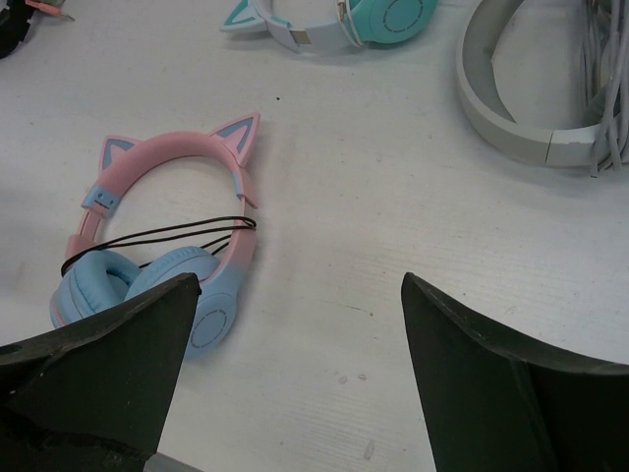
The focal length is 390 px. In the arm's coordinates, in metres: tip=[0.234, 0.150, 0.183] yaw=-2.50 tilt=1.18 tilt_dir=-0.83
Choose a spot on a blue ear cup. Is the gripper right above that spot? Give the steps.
Blue ear cup: at (94, 285)
Spot straight below the gripper: (356, 320)
Error right in the image ~ -0.181 m
Error up in the image ~ 0.020 m
Image right, in the arm's axes = (cos(yaw), sin(yaw)) = (cos(-2.50), sin(-2.50)) = (-0.801, -0.598)
Image up, in the arm's axes = (-sin(yaw), cos(yaw)) = (0.598, -0.801)
Move = error right * image right + error up * image up = -0.181 * (-0.801, -0.598) + 0.020 * (0.598, -0.801) = (0.157, 0.092) m
Goal = tip + move = (0.234, 0.150) + (0.157, 0.092) = (0.391, 0.242) m
Length of the move = sqrt(0.157**2 + 0.092**2) = 0.182 m
Lined up (within 0.02 m)? 0.182 >= 0.02, so no
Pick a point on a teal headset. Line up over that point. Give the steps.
Teal headset: at (385, 22)
Spot straight below the gripper: (356, 320)
Error right in the image ~ 0.037 m
Error up in the image ~ 0.240 m
Image right, in the arm's axes = (cos(yaw), sin(yaw)) = (cos(-2.50), sin(-2.50)) = (-0.801, -0.598)
Image up, in the arm's axes = (-sin(yaw), cos(yaw)) = (0.598, -0.801)
Move = error right * image right + error up * image up = 0.037 * (-0.801, -0.598) + 0.240 * (0.598, -0.801) = (0.114, -0.214) m
Goal = tip + move = (0.234, 0.150) + (0.114, -0.214) = (0.348, -0.064) m
Length of the move = sqrt(0.114**2 + (-0.214)**2) = 0.242 m
Already lined up (within 0.02 m)? 0.242 >= 0.02, so no
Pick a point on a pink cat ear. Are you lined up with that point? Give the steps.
Pink cat ear: at (237, 135)
Spot straight below the gripper: (356, 320)
Error right in the image ~ -0.095 m
Error up in the image ~ 0.156 m
Image right, in the arm's axes = (cos(yaw), sin(yaw)) = (cos(-2.50), sin(-2.50)) = (-0.801, -0.598)
Image up, in the arm's axes = (-sin(yaw), cos(yaw)) = (0.598, -0.801)
Move = error right * image right + error up * image up = -0.095 * (-0.801, -0.598) + 0.156 * (0.598, -0.801) = (0.169, -0.068) m
Goal = tip + move = (0.234, 0.150) + (0.169, -0.068) = (0.403, 0.082) m
Length of the move = sqrt(0.169**2 + (-0.068)**2) = 0.182 m
Lined up (within 0.02 m)? 0.182 >= 0.02, so no
